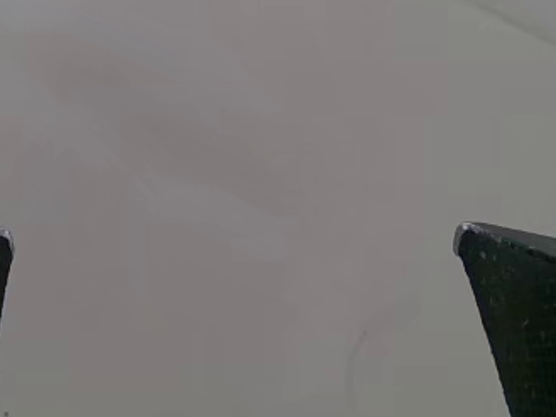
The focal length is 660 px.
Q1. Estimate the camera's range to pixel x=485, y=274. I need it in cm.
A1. That's 10.0 centimetres.

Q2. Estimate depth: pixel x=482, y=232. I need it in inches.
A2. It's roughly 3.9 inches from the lens.

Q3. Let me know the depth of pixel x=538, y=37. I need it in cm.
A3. It's 31.3 centimetres away.

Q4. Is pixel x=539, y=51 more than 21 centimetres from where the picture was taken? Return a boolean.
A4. True

